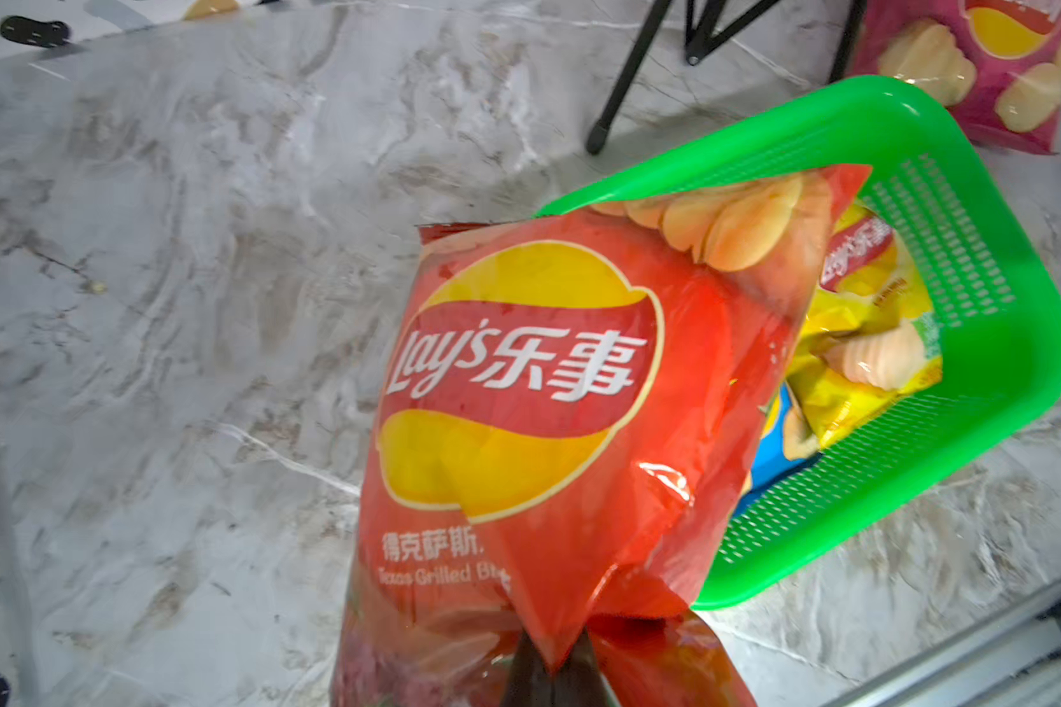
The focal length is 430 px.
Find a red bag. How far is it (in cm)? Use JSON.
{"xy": [589, 361], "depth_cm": 9.8}
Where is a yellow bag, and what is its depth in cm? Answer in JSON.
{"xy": [869, 356], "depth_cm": 29.9}
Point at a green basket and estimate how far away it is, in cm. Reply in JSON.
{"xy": [869, 120], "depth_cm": 33.4}
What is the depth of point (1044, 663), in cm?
36.7
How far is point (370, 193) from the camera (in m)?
0.377
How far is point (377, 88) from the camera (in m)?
0.394
